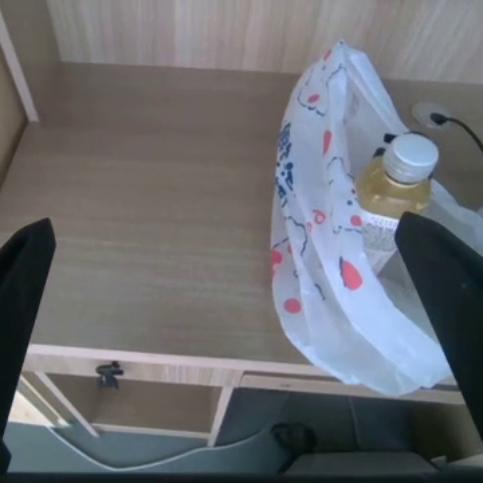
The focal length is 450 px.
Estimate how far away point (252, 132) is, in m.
0.596
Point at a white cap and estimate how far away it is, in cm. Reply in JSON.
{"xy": [411, 156], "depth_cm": 33.9}
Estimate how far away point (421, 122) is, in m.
0.604
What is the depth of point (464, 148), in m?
0.581
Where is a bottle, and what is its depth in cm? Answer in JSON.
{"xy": [392, 183], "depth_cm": 35.9}
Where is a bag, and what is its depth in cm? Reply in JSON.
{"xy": [350, 314], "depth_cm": 38.0}
